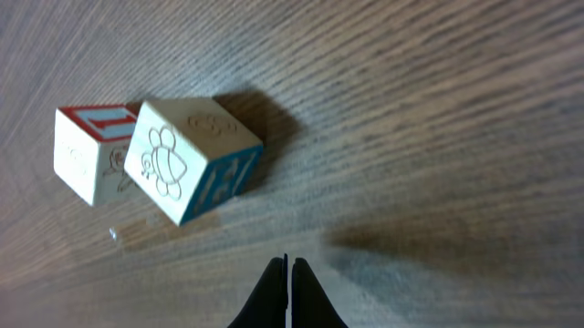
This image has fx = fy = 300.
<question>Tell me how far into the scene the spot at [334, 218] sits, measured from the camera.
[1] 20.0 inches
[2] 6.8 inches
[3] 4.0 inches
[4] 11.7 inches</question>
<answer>3</answer>
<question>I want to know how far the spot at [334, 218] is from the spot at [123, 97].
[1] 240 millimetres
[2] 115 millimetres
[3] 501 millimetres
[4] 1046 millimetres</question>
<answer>2</answer>
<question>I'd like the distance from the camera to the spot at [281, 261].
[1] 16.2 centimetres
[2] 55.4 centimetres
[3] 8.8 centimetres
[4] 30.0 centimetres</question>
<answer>3</answer>
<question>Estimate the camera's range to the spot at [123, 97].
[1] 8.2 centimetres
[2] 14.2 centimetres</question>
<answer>2</answer>
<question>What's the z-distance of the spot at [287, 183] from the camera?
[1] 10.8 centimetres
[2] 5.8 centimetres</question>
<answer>1</answer>
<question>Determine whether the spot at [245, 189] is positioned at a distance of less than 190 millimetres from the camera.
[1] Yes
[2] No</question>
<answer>1</answer>
